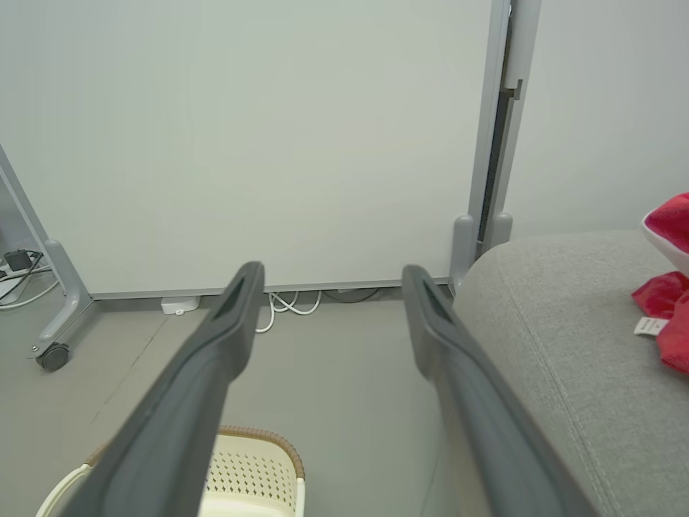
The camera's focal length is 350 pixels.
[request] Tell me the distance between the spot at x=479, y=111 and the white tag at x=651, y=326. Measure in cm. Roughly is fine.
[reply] around 48 cm
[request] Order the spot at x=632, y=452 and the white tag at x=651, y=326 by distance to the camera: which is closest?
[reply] the spot at x=632, y=452
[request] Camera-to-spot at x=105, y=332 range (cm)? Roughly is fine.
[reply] around 88 cm
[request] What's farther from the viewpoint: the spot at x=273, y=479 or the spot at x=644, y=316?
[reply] the spot at x=273, y=479
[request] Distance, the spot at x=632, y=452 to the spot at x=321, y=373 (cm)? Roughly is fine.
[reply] around 58 cm
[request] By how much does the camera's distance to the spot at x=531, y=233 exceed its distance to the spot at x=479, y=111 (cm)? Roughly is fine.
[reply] around 14 cm
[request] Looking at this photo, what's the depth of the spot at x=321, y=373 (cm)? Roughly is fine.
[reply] around 74 cm
